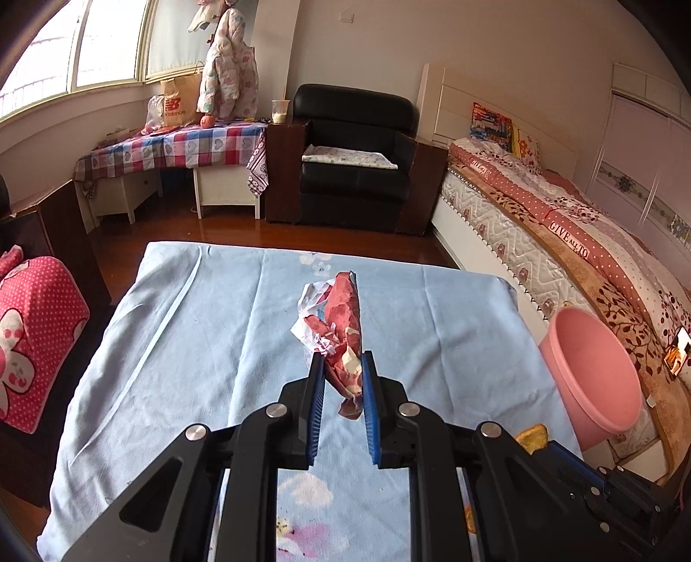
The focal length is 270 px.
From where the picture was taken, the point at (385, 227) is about 1.42m away.
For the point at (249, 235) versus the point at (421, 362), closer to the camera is the point at (421, 362).
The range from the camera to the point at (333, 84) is 1.43m.
